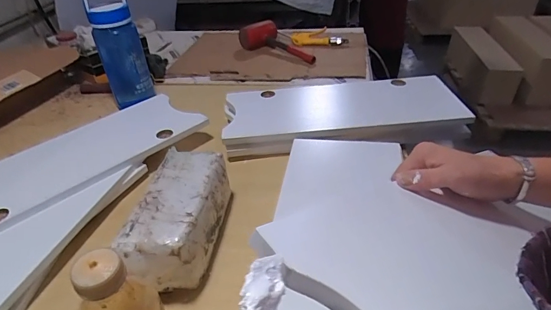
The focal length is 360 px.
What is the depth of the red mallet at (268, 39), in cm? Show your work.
Endpoints: (238, 40), (315, 57)
Actual span ≈ 28.1 cm
Span in pixels = sqrt((315 - 238)^2 + (57 - 40)^2) = 79 px
Depth = focal length * actual span / span in pixels = 360 * 28.1 / 79 = 128.1 cm
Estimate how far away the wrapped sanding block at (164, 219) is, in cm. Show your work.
Endpoints: (218, 152), (149, 284)
Actual span ≈ 22.9 cm
Span in pixels = sqrt((218 - 149)^2 + (284 - 152)^2) = 149 px
Depth = focal length * actual span / span in pixels = 360 * 22.9 / 149 = 55.3 cm
